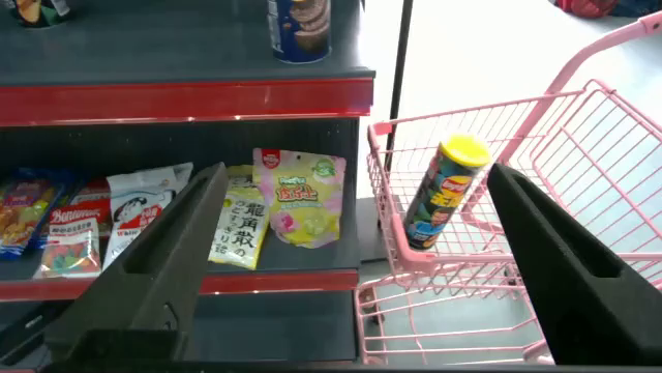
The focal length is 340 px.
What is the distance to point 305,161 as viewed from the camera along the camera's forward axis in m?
0.611

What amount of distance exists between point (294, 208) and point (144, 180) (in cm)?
37.1

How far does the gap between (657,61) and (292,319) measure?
10.565ft

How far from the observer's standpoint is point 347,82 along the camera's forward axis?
35.7cm

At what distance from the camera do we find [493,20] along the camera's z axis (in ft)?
9.116

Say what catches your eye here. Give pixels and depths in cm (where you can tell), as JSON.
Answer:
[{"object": "pink cart", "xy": [454, 112]}, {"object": "pale green pouch", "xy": [298, 197], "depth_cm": 63.4}]

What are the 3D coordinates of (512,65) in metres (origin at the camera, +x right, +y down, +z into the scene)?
(1.316, -0.864, 2.394)

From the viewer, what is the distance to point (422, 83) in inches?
88.43

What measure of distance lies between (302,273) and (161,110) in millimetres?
422

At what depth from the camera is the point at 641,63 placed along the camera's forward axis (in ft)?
8.129

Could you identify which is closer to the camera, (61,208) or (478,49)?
(61,208)

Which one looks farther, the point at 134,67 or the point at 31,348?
the point at 31,348

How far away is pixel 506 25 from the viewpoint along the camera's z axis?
8.979 ft

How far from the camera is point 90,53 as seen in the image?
412 mm

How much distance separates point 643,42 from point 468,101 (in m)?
1.771

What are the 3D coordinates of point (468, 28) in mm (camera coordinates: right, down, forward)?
(1126, -1272, 2699)

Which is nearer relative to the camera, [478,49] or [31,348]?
[31,348]

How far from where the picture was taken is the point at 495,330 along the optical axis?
3.699ft
